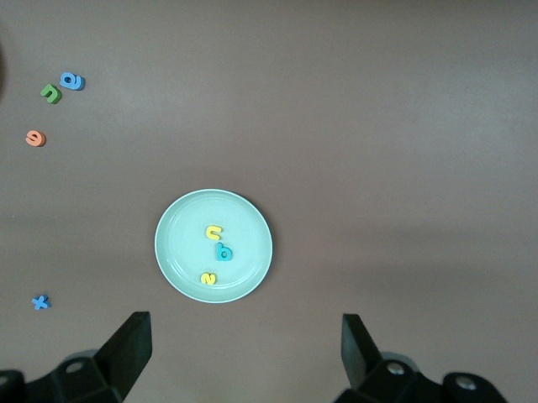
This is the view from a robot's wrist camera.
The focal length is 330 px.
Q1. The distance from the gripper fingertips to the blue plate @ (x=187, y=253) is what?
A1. about 42.8 cm

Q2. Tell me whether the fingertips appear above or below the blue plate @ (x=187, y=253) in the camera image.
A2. below

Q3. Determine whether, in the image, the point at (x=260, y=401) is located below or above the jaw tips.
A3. below

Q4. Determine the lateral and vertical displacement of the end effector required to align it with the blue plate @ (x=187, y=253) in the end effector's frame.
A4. left: 13.1 cm, down: 7.7 cm

